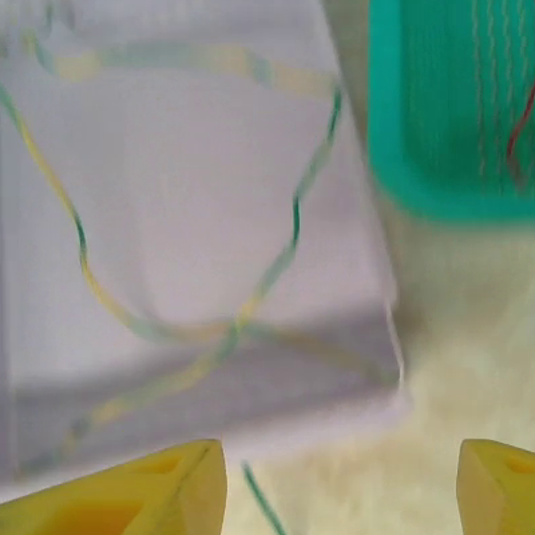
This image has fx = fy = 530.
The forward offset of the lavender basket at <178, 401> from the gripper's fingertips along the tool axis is 6in.
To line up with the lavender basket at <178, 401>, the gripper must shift left.
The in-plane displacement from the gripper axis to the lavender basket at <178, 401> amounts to 4in left and 5in down.
